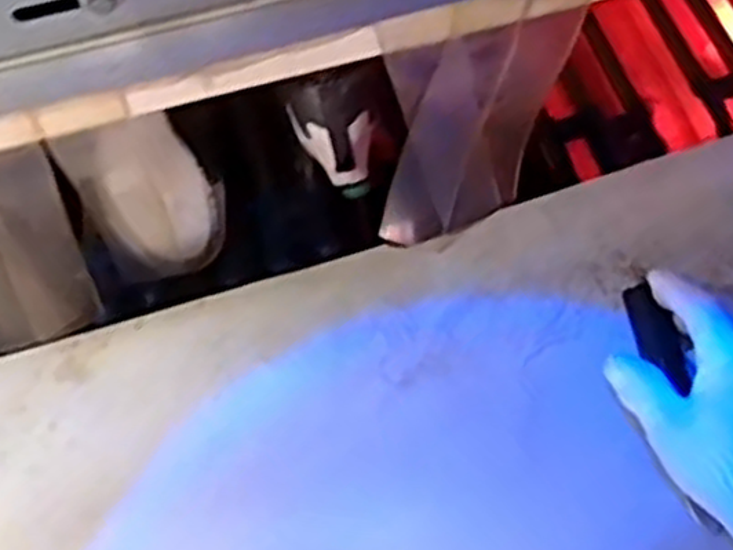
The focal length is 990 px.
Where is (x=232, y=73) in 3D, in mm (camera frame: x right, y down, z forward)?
(-76, -114, 563)

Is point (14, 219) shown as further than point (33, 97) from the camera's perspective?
Yes

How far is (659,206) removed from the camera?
0.73 m

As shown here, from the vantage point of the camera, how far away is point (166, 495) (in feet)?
2.14

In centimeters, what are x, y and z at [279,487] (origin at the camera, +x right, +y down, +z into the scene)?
(-5.6, 13.6, 64.5)

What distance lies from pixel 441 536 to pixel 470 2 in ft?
1.08

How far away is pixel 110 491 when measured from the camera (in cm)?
66.7

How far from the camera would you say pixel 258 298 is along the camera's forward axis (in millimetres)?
707

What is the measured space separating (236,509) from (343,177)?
265 millimetres

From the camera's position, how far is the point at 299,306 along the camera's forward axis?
27.49 inches

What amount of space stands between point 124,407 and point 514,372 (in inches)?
10.48

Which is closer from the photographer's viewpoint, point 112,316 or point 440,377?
point 440,377

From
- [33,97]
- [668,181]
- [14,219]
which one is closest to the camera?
[33,97]

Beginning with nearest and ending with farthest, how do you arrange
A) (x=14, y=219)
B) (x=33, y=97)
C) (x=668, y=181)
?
(x=33, y=97) → (x=14, y=219) → (x=668, y=181)

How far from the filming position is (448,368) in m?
0.67

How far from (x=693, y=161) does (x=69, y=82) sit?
0.46m

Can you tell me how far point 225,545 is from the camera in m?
0.63

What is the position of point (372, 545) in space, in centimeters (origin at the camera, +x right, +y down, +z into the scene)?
(0.5, 17.0, 62.8)

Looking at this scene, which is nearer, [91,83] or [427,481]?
[91,83]

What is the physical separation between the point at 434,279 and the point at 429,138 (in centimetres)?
10.5

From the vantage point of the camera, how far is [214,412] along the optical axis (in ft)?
2.21

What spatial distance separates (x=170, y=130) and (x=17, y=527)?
30.4cm

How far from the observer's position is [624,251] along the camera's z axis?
2.325 ft
